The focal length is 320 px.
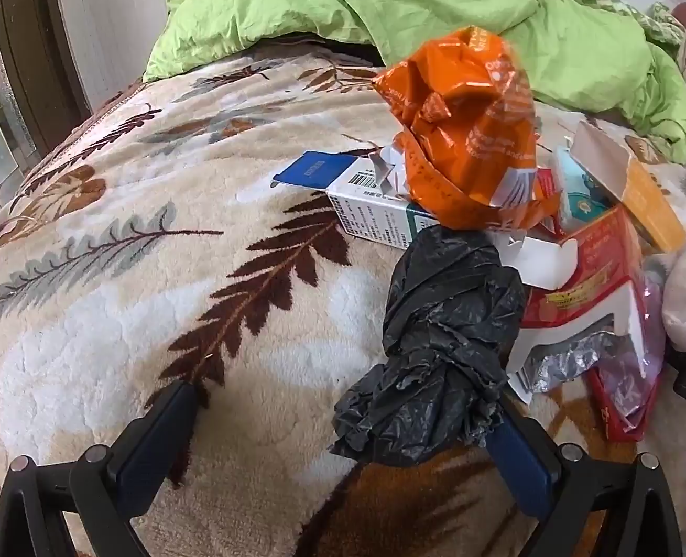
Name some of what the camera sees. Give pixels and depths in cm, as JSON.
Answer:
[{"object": "crumpled black plastic bag", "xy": [439, 360], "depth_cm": 8.8}, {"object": "torn red box", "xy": [592, 277], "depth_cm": 9.9}, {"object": "crinkled orange wrapper", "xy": [472, 129], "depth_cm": 7.4}, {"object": "leaf-print blanket", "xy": [135, 277], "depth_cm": 14.4}]

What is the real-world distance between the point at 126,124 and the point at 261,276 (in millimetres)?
381

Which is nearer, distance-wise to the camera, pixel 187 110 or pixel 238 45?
pixel 187 110

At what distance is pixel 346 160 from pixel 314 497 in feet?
0.489

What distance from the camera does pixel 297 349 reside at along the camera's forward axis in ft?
0.394

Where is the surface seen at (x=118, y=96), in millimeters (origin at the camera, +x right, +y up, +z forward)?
(-433, 363, 440)

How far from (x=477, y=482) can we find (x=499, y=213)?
9.0 centimetres

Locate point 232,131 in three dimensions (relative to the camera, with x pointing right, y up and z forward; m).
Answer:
(-0.097, 0.132, 0.255)

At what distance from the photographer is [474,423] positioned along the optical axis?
3.25 inches

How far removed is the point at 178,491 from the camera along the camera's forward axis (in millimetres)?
80

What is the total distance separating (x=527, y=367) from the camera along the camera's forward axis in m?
0.103

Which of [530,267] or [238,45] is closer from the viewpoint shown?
[530,267]

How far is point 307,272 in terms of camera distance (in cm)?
14.7

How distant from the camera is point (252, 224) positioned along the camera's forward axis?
0.169 metres

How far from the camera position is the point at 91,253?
0.519 ft

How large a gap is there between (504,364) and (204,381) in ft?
0.367

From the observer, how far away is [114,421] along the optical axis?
0.094m

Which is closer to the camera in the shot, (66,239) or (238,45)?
(66,239)
